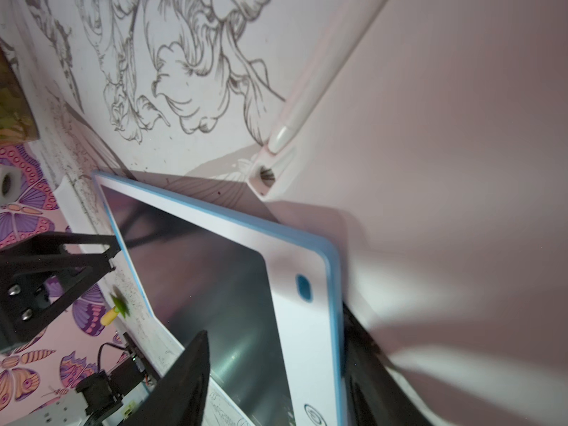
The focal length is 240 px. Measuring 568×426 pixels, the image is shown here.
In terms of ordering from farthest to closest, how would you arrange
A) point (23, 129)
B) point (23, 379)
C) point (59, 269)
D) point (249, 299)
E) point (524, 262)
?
1. point (23, 379)
2. point (23, 129)
3. point (59, 269)
4. point (249, 299)
5. point (524, 262)

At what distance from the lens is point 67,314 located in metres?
0.72

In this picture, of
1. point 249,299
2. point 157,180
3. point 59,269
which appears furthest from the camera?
point 59,269

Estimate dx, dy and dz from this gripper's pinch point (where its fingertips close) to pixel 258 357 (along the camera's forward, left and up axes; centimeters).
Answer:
(3.8, 1.1, -2.5)

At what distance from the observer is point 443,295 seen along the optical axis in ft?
0.22

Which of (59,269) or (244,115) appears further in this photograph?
(59,269)

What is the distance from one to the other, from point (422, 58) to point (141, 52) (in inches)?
4.84

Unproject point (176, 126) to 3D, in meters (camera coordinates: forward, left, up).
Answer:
(0.117, 0.054, 0.041)

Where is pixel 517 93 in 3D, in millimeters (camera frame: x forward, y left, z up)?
(44, -42, 20)

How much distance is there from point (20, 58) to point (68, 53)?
0.20 meters

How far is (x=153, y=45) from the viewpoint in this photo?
105 millimetres

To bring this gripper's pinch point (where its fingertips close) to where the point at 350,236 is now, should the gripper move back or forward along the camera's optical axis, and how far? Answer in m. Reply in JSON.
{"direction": "back", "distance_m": 0.018}

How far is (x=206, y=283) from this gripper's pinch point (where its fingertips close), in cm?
6.4

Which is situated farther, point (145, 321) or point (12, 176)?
point (145, 321)

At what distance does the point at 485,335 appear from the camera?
0.06 m

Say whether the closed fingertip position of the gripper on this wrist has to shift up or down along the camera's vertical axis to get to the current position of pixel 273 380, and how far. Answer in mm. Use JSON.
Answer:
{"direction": "down", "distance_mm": 36}

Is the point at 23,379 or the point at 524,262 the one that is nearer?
the point at 524,262

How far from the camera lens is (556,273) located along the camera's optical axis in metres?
0.05

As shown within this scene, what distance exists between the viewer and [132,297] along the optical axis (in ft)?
1.28

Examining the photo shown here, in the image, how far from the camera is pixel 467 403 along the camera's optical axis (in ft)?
0.25

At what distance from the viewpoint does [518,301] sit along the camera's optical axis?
0.06 metres

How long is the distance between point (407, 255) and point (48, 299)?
29.2 cm

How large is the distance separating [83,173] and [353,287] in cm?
34.4

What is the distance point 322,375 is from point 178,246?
0.350 ft

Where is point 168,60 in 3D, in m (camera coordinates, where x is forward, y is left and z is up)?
(0.102, 0.051, 0.062)

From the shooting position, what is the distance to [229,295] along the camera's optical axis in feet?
0.42

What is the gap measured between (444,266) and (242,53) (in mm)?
84
